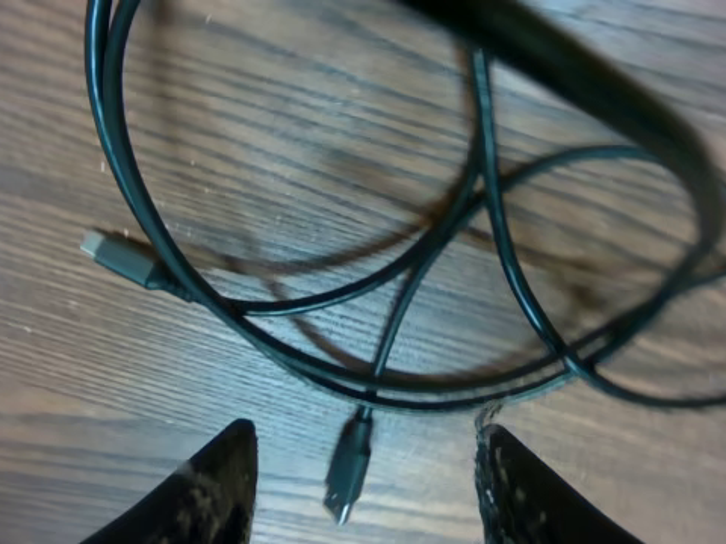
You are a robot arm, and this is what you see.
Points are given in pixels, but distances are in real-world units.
The spot at pixel <430, 154> and the spot at pixel <521, 485>: distance? Round it.
=> 10 cm
Tell me the distance between the camera and the spot at pixel <540, 290>. Round it.
=> 16 cm
closest to cam between the spot at pixel <79, 299> and the spot at pixel <521, 485>?
=> the spot at pixel <521, 485>
When you look at this photo, can you tell me which of the two, the spot at pixel <232, 24> or the spot at pixel <218, 298>, is positioned farther away from the camera that took it?
=> the spot at pixel <218, 298>
Camera distance of the spot at pixel <403, 212>? Round it.
=> 16 cm
The spot at pixel <430, 154> — depth? Round it.
=> 15 cm
Taking depth into account, what's the distance between the spot at pixel <232, 24> and the spot at pixel <79, 299>? Round it.
=> 11 cm
